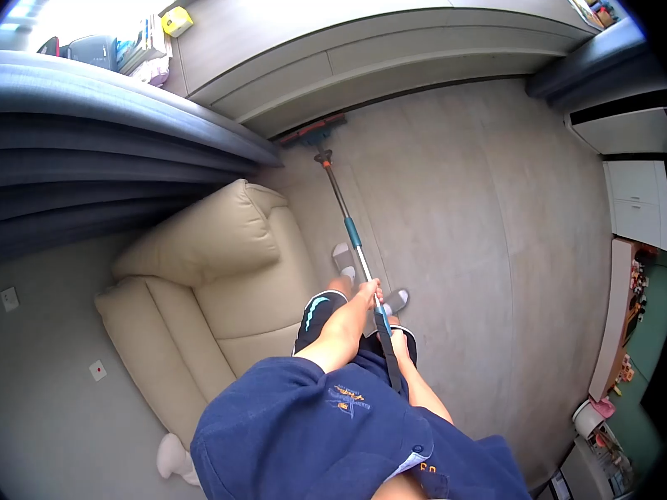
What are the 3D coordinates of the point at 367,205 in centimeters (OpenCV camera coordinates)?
(19.1, -24.5, 141.3)

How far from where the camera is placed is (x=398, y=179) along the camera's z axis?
136.5 centimetres

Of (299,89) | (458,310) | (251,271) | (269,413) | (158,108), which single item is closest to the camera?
(269,413)

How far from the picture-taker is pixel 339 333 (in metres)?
0.433

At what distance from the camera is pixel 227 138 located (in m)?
0.780

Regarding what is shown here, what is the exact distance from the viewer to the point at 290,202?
1.431 meters

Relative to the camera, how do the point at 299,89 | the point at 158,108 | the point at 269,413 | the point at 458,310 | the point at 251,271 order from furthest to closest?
1. the point at 458,310
2. the point at 251,271
3. the point at 299,89
4. the point at 158,108
5. the point at 269,413

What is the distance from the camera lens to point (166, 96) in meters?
0.482

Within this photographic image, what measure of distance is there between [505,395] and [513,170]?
185.6 cm

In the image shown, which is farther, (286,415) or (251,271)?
(251,271)

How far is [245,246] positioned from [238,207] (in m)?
0.165

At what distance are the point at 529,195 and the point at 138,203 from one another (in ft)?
7.527

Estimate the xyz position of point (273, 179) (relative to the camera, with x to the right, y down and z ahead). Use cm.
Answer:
(-33.6, -40.1, 139.0)

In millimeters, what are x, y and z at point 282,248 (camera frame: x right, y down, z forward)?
(-215, -5, 1075)

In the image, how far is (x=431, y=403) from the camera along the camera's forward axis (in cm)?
43.9

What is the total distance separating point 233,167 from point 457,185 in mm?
1190

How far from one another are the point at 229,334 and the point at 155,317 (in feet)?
1.375

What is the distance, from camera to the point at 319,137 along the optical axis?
4.016 ft

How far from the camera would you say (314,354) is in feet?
1.133

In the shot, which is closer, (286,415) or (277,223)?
(286,415)

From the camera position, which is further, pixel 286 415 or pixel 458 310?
pixel 458 310

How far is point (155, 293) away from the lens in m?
1.073

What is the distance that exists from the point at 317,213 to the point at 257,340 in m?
0.753
